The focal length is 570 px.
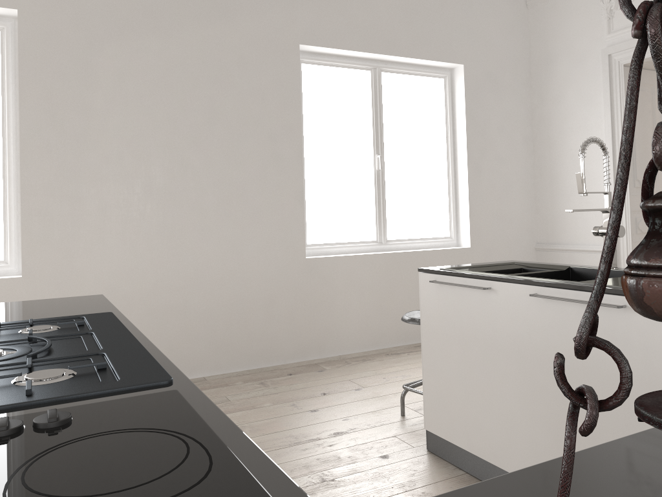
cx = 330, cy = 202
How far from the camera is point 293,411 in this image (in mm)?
3406

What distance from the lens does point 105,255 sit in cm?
399

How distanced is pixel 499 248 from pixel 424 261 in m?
0.92

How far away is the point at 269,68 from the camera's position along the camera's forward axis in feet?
15.1

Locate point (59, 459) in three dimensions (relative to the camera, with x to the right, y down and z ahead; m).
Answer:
(-0.29, 0.28, 0.62)

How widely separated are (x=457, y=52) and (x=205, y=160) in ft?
8.91

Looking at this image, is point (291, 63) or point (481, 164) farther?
point (481, 164)

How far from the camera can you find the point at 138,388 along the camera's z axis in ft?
2.96

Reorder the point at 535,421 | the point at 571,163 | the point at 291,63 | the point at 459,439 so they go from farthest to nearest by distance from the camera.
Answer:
the point at 571,163 → the point at 291,63 → the point at 459,439 → the point at 535,421

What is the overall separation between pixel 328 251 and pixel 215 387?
1543mm

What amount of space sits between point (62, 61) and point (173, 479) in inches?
155

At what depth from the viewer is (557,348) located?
2.08m

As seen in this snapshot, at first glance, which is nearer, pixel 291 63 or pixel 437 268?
pixel 437 268

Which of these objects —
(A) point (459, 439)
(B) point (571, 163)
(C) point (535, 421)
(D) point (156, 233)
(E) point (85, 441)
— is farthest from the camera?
(B) point (571, 163)

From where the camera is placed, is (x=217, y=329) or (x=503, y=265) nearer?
(x=503, y=265)

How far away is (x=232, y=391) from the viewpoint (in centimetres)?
384

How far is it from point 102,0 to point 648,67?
464 centimetres

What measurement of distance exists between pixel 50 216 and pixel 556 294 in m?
3.23

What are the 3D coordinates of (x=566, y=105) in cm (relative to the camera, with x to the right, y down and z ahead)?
(229, -95, 556)

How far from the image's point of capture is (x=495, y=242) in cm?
564

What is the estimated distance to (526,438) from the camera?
7.27ft

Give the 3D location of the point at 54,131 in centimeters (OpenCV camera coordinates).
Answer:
(-187, -48, 387)

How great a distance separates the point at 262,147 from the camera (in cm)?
455
